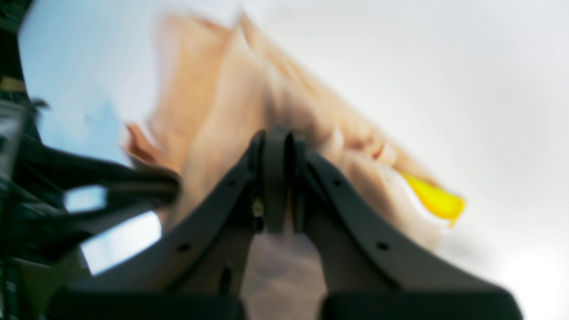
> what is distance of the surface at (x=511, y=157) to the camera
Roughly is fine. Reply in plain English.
The camera sees the surface at (x=511, y=157) at a depth of 13 centimeters.
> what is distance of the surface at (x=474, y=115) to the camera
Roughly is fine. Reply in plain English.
The camera sees the surface at (x=474, y=115) at a depth of 14 centimeters.
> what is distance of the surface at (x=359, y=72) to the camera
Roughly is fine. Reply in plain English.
The camera sees the surface at (x=359, y=72) at a depth of 17 centimeters.
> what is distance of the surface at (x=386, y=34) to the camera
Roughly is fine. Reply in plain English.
The camera sees the surface at (x=386, y=34) at a depth of 17 centimeters.
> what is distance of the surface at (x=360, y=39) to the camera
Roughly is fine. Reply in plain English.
The camera sees the surface at (x=360, y=39) at a depth of 18 centimeters.
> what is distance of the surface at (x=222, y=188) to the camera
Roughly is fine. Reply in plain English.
The camera sees the surface at (x=222, y=188) at a depth of 8 centimeters.
